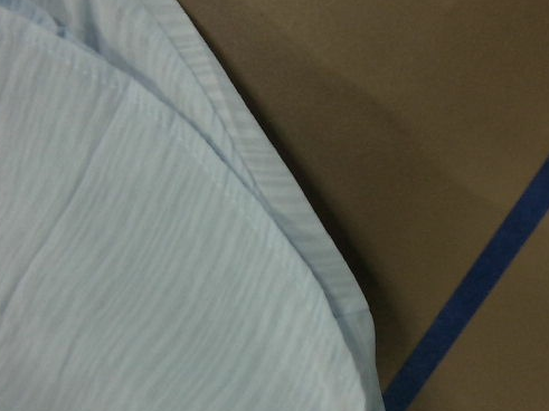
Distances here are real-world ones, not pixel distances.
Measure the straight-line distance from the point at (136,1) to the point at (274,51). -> 6.0 cm
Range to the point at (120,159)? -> 21.4 cm
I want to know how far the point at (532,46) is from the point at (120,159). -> 16.2 cm
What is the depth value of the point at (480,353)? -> 19.6 cm
